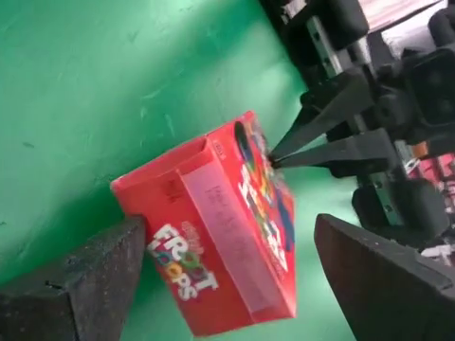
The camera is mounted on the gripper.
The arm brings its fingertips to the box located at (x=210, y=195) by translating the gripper 0.3 inches to the left, 0.5 inches up and 0.0 inches back.
